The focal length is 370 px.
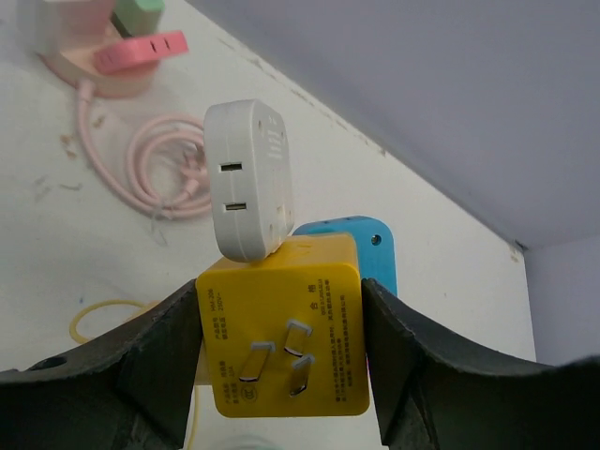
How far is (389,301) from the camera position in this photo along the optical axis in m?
0.120

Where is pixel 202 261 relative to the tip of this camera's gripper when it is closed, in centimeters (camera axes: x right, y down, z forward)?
(-8.7, 0.6, 18.9)

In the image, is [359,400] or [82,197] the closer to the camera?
[359,400]

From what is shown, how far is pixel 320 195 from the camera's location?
0.456 metres

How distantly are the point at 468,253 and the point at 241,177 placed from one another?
610 mm

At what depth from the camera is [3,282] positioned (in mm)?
245

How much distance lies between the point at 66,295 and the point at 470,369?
0.289 metres

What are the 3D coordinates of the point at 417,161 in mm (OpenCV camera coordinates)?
(192, -114, 627)

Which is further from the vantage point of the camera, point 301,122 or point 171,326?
point 301,122

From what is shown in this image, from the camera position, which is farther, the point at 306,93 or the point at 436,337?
the point at 306,93

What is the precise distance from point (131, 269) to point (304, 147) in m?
0.257

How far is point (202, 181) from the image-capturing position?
33.5 centimetres

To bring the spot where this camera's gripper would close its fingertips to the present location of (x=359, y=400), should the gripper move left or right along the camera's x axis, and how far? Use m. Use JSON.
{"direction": "right", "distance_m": 0.027}

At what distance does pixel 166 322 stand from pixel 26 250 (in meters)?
0.224

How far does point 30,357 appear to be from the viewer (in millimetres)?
242

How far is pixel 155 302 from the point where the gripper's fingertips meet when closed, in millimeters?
195

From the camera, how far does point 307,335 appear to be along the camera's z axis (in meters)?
0.125

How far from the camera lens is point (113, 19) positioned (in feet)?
0.973

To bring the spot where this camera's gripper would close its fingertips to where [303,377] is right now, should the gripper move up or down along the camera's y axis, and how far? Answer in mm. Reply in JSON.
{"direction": "down", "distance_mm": 28}

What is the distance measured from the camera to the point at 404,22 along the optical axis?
0.433m

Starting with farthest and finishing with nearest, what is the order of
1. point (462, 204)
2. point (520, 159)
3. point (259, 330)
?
1. point (462, 204)
2. point (520, 159)
3. point (259, 330)

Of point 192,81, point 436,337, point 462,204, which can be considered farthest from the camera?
point 462,204

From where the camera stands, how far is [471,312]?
0.586m

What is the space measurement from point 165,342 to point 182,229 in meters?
0.248

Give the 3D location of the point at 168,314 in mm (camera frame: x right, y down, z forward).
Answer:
(-41, 26, 108)

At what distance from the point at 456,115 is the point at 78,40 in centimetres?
47.6

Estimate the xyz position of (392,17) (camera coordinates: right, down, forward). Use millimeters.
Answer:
(102, -250, 430)
